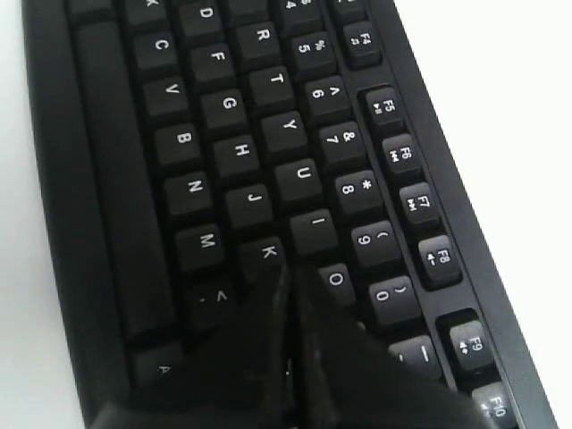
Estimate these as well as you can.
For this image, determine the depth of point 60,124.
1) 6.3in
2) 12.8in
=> 1) 6.3in
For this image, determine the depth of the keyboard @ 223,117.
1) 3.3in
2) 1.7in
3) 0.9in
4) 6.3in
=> 4) 6.3in
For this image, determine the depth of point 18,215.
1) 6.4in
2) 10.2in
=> 1) 6.4in
